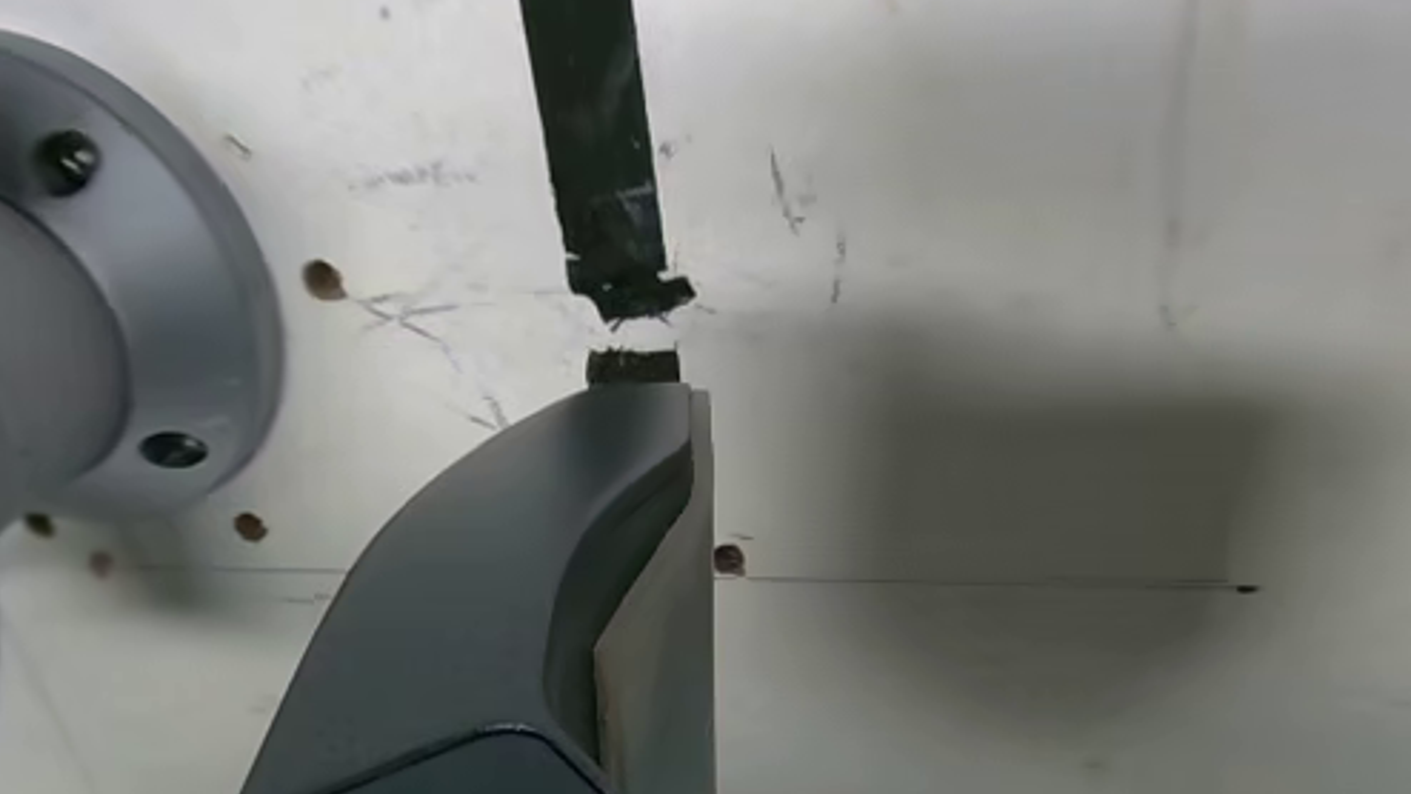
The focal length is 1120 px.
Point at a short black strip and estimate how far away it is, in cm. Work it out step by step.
Location: (601, 238)
Edges: (537, 91), (640, 72)
Size in the image = √((640 - 537)² + (91 - 72)²) = 105 px
Real size ≈ 2.0 cm
Depth = focal length · real size / size in the image = 1120 · 2.0 / 105 = 21.3 cm
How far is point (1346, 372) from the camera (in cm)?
20.5
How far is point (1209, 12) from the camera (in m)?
0.18
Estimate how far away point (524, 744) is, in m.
0.07
